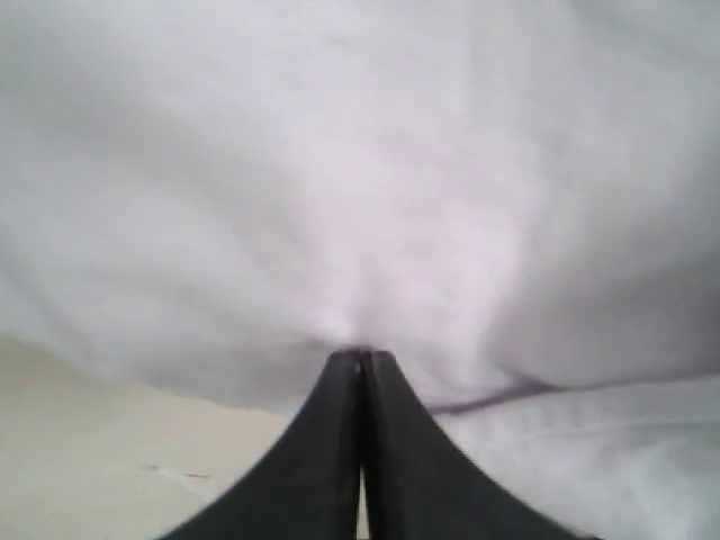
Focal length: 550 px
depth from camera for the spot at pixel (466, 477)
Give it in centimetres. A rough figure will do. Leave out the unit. 7
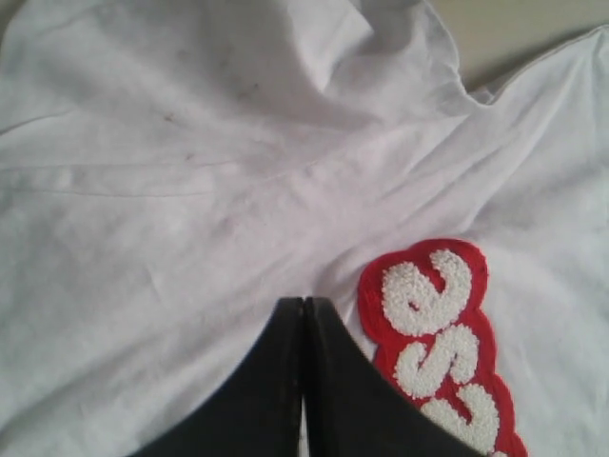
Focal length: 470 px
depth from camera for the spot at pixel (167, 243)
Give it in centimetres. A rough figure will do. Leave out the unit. 21
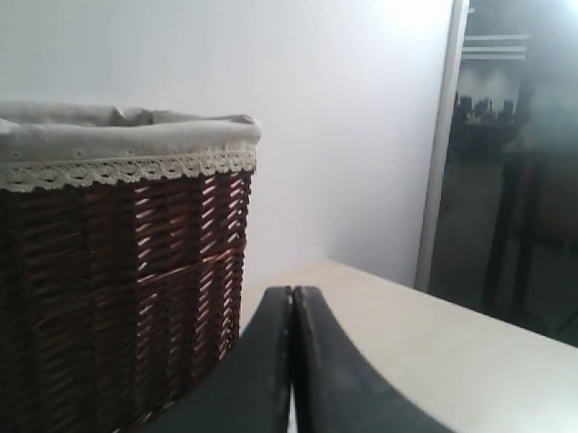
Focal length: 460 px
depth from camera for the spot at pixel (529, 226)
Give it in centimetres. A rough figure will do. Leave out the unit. 237
